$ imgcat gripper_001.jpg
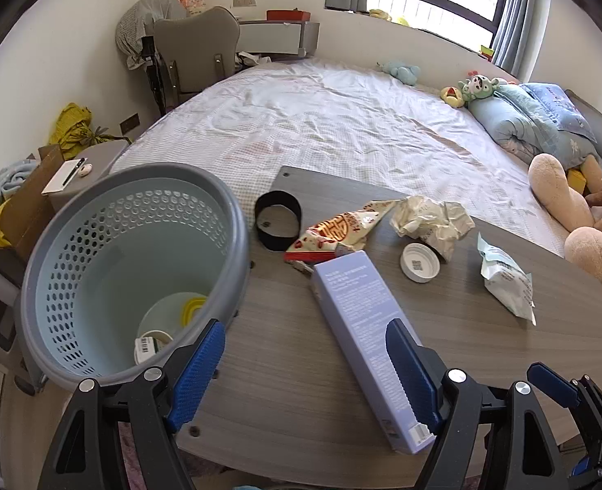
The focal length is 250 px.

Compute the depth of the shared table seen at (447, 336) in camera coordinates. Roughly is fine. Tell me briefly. Its depth is about 18 cm.
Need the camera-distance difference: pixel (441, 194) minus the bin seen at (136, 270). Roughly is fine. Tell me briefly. About 13 cm further away.
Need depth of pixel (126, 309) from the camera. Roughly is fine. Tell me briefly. Depth: 34 cm.
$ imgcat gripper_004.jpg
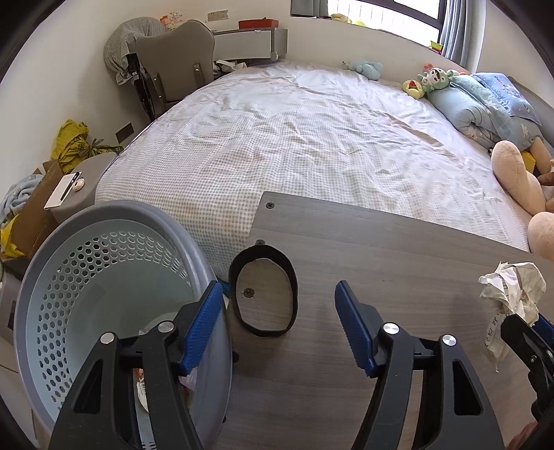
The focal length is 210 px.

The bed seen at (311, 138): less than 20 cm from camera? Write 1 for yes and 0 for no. 0
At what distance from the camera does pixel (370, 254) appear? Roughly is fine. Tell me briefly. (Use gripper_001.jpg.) It's roughly 23 cm from the lens.
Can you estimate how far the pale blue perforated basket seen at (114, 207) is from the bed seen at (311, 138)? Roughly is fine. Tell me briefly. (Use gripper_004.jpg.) It's about 42 cm.
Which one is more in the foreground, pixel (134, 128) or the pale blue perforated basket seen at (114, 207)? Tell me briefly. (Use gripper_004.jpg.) The pale blue perforated basket seen at (114, 207) is nearer.
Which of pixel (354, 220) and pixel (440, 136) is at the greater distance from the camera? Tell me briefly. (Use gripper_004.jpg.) It's pixel (440, 136).
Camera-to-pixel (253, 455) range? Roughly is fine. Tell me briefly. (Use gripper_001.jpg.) Around 12 cm.
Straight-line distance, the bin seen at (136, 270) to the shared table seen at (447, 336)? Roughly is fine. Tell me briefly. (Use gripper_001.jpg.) roughly 43 cm
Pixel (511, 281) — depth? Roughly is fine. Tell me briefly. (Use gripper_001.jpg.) It's roughly 19 cm from the lens.
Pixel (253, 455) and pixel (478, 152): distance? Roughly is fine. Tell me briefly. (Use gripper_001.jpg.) Just about 101 cm.
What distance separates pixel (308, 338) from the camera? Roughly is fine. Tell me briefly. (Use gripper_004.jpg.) That's 13 cm.
